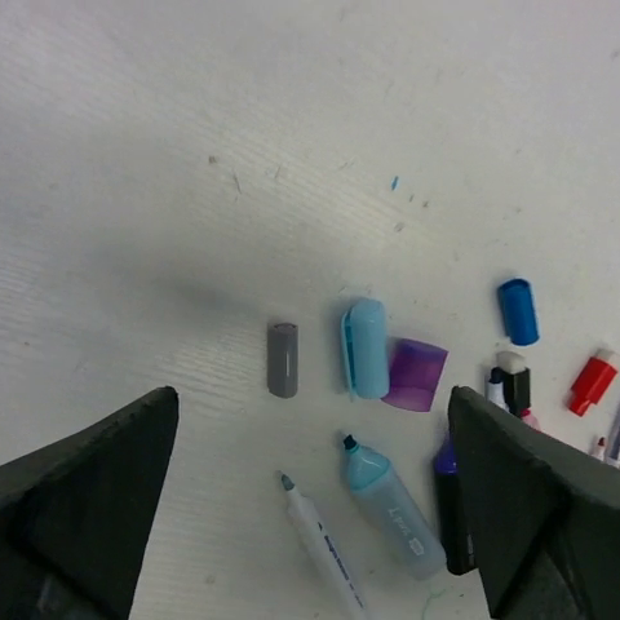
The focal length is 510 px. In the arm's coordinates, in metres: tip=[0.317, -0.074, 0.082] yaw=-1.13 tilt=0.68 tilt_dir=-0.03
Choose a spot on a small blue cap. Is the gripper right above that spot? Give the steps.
Small blue cap: at (516, 300)
Going straight down, the gripper lands at: (267, 332)
Error right in the picture ≈ 0.121 m
Error up in the picture ≈ 0.007 m
Picture right, in the arm's axes = (cos(yaw), sin(yaw)) = (cos(-1.13), sin(-1.13)) = (0.427, -0.904)
Picture up, in the arm's axes = (-sin(yaw), cos(yaw)) = (0.904, 0.427)
Move = error right × picture right + error up × picture up = 0.121 × (0.427, -0.904) + 0.007 × (0.904, 0.427) = (0.058, -0.106) m
Target = tip + move = (0.317, -0.074) + (0.058, -0.106) = (0.375, -0.180) m
Distance to move = √(0.058² + (-0.106)²) = 0.121 m
Lined up (within 0.02 m)? 0.121 ≥ 0.02, so no
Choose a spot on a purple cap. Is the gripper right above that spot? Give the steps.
Purple cap: at (419, 362)
Going straight down, the gripper lands at: (267, 332)
Error right in the picture ≈ 0.068 m
Error up in the picture ≈ -0.019 m
Picture right, in the arm's axes = (cos(yaw), sin(yaw)) = (cos(-1.13), sin(-1.13)) = (0.427, -0.904)
Picture up, in the arm's axes = (-sin(yaw), cos(yaw)) = (0.904, 0.427)
Move = error right × picture right + error up × picture up = 0.068 × (0.427, -0.904) + (-0.019) × (0.904, 0.427) = (0.012, -0.070) m
Target = tip + move = (0.317, -0.074) + (0.012, -0.070) = (0.329, -0.144) m
Distance to move = √(0.012² + (-0.070)²) = 0.071 m
Lined up (within 0.02 m)? 0.071 ≥ 0.02, so no
